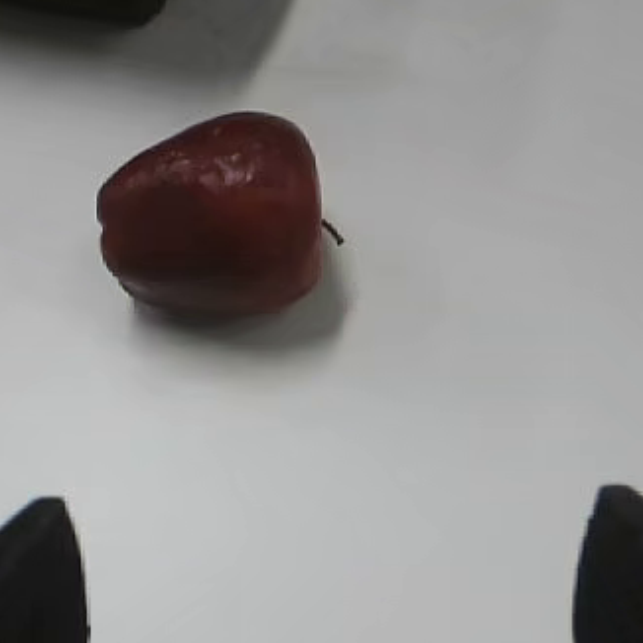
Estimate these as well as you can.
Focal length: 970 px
Set the gripper width for the red apple at (212, 214): how wide is it? Write numbers in words.
Answer: Three inches
What distance is the red apple at (212, 214) from the camera at? Write numbers in words.
Answer: Thirteen inches
